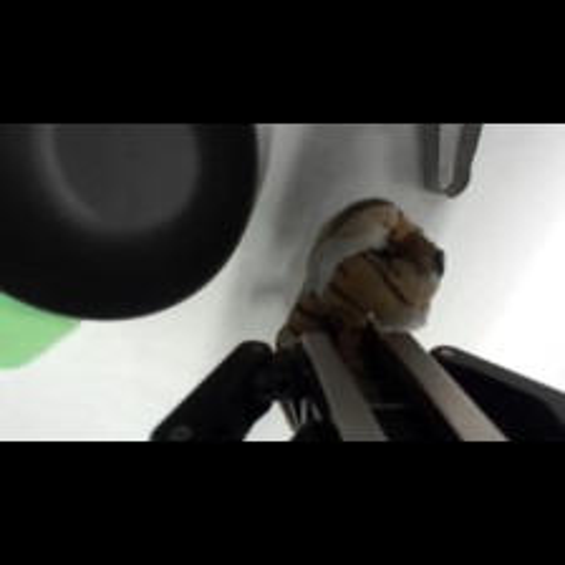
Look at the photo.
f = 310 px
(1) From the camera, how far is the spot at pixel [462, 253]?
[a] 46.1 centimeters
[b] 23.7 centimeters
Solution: [b]
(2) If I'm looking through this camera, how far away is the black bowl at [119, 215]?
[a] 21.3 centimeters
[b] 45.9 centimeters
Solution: [a]
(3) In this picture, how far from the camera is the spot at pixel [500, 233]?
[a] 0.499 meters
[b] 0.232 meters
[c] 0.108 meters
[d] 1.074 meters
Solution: [b]
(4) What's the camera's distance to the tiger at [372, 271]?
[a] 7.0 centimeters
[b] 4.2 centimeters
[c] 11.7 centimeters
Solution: [c]
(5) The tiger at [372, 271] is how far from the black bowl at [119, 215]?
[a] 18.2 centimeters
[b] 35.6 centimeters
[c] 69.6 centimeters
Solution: [a]
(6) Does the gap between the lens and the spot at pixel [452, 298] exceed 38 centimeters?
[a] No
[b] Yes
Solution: [a]
